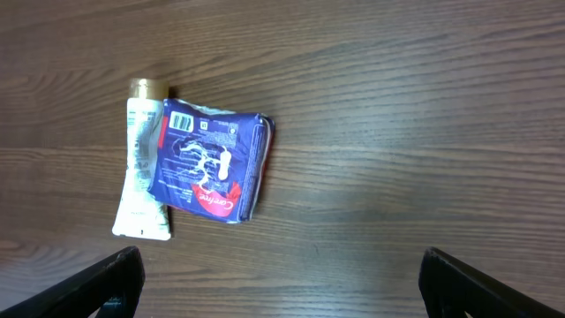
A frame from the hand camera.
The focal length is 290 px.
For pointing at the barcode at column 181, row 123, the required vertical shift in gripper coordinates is down.
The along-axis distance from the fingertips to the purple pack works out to 226 mm.
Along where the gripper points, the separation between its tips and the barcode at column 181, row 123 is 246 mm.
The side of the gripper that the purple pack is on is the left.
